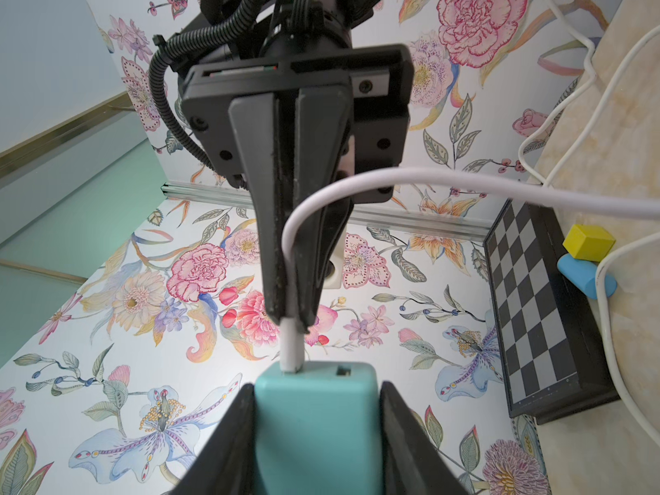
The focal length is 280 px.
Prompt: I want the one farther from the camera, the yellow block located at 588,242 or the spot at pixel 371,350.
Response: spot at pixel 371,350

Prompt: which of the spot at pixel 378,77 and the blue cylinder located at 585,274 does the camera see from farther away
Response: blue cylinder located at 585,274

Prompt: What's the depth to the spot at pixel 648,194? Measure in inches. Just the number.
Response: 11.4

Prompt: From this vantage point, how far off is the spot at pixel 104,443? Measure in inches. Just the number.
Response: 17.3

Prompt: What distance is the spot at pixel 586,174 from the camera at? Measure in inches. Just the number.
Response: 15.0

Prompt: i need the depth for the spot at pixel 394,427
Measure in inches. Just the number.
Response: 3.0

